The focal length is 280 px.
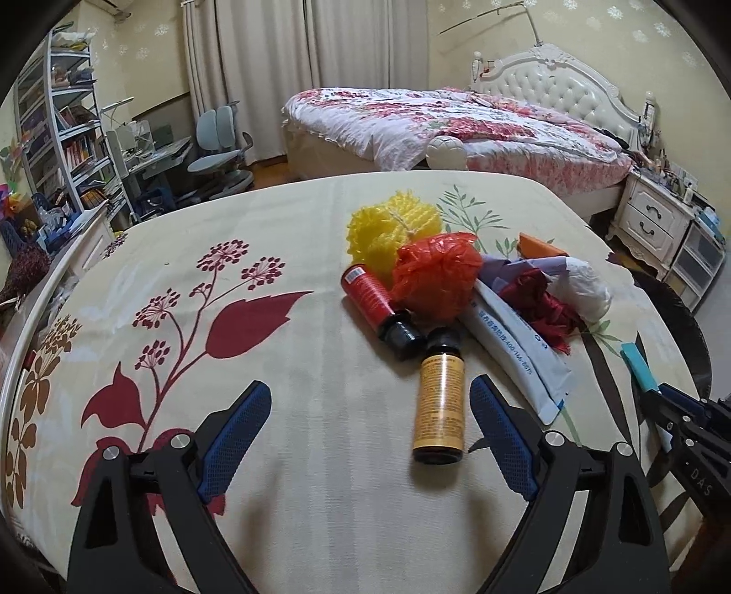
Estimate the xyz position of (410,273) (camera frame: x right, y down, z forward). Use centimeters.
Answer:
(2.3, -1.8, 14.7)

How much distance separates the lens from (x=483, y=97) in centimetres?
149.3

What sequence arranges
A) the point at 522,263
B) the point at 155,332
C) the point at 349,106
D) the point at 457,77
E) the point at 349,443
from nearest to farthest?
the point at 349,443, the point at 522,263, the point at 155,332, the point at 349,106, the point at 457,77

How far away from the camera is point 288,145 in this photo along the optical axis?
182.4 cm

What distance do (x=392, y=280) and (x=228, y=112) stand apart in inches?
94.34

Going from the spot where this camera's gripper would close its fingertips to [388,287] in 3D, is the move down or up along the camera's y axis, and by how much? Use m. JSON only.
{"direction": "up", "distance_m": 0.048}

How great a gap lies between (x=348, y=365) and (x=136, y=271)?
11.70 inches

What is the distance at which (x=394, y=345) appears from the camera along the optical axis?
15.3cm

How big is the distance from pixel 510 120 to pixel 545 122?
669mm

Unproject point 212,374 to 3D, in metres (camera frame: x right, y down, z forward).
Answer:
(-0.100, 0.044, 0.159)

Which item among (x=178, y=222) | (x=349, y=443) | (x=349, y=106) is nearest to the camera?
(x=349, y=443)

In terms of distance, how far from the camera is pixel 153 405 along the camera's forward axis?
5.49 inches

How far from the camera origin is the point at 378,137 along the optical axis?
0.622m

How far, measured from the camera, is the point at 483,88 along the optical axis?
2029 millimetres

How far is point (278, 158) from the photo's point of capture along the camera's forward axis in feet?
8.080

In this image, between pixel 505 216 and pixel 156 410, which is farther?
pixel 505 216

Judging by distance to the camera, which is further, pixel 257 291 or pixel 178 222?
pixel 178 222

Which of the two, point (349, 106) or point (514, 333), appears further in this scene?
point (349, 106)

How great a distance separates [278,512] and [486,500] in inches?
3.90

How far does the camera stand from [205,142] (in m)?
1.784

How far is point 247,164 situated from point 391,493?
2.947 meters

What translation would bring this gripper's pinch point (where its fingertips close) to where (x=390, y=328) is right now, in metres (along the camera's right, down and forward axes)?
(0.013, -0.023, 0.025)

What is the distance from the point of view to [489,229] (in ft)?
0.842

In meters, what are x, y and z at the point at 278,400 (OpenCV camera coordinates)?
(-0.050, 0.052, 0.146)

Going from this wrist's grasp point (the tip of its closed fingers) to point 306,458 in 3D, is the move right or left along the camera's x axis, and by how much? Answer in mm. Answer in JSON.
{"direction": "left", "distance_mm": 30}

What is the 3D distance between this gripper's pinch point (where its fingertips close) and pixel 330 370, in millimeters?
35

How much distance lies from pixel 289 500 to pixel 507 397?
0.415 feet
